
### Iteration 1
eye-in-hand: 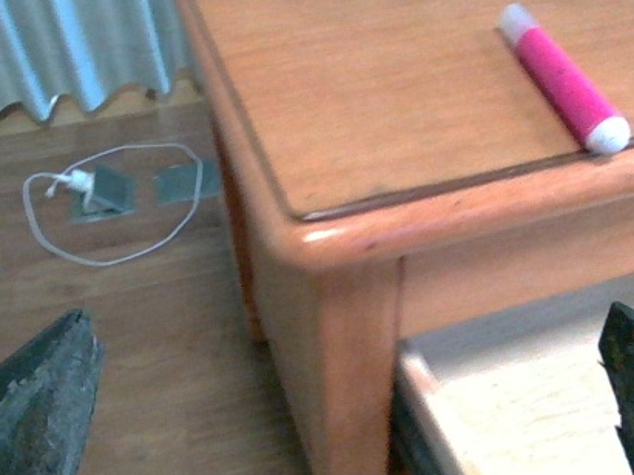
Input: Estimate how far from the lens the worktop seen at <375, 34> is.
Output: 0.365m
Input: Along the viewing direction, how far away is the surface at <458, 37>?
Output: 0.354m
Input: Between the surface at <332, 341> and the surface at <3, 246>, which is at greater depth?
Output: the surface at <3, 246>

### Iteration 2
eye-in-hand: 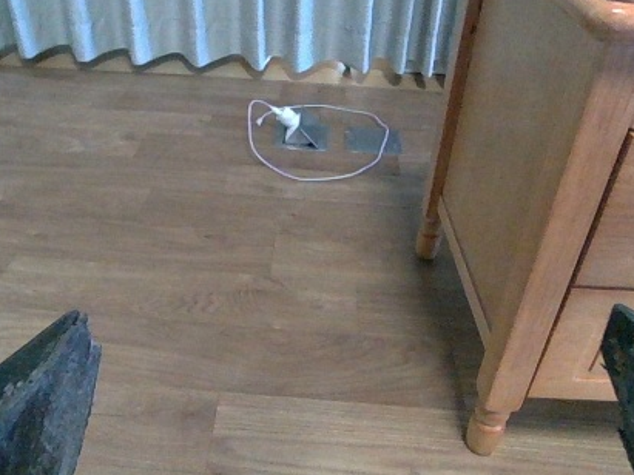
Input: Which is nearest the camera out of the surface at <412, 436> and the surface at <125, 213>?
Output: the surface at <412, 436>
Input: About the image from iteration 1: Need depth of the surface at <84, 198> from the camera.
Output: 1.146m
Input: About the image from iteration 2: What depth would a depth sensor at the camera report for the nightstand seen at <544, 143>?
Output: 0.526m
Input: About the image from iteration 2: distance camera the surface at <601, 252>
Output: 0.531m
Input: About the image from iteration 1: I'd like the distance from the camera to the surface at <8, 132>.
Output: 1.368m
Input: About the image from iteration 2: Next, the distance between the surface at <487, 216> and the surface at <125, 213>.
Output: 0.654m
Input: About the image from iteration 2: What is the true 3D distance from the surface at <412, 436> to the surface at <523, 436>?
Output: 0.133m
